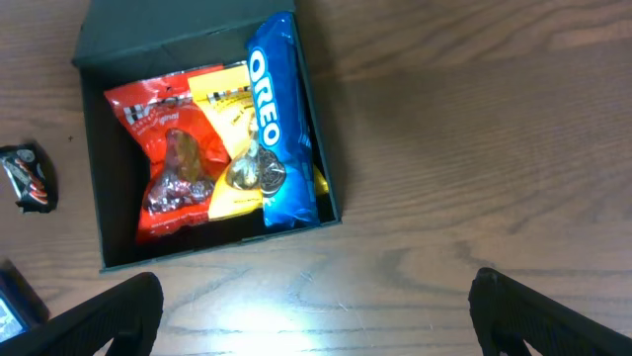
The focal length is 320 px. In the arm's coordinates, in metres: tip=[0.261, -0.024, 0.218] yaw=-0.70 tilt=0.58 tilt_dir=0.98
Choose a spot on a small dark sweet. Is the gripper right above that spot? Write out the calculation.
Small dark sweet: at (25, 164)
Where the gripper would land: (330, 245)
Gap right in the picture ~ -0.320 m
Gap up in the picture ~ 0.081 m
Picture right, in the arm's axes = (cos(yaw), sin(yaw)) = (cos(-0.70), sin(-0.70)) = (0.765, -0.644)
Picture up, in the arm's axes = (-sin(yaw), cos(yaw)) = (0.644, 0.765)
Move = gap right * picture right + gap up * picture up = -0.320 * (0.765, -0.644) + 0.081 * (0.644, 0.765) = (-0.193, 0.268) m
New position = tip + move = (0.261, -0.024) + (-0.193, 0.268) = (0.068, 0.244) m
Distance to move = sqrt((-0.193)**2 + 0.268**2) = 0.330 m
Lined up (within 0.02 m)? 0.330 >= 0.02, so no
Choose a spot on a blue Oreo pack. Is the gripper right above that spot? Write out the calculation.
Blue Oreo pack: at (290, 208)
Where the gripper would land: (330, 245)
Gap right in the picture ~ -0.028 m
Gap up in the picture ~ 0.033 m
Picture right, in the arm's axes = (cos(yaw), sin(yaw)) = (cos(-0.70), sin(-0.70)) = (0.765, -0.644)
Picture up, in the arm's axes = (-sin(yaw), cos(yaw)) = (0.644, 0.765)
Move = gap right * picture right + gap up * picture up = -0.028 * (0.765, -0.644) + 0.033 * (0.644, 0.765) = (0.000, 0.043) m
New position = tip + move = (0.261, -0.024) + (0.000, 0.043) = (0.261, 0.019) m
Distance to move = sqrt(0.000**2 + 0.043**2) = 0.043 m
Lined up (within 0.02 m)? 0.043 >= 0.02, so no
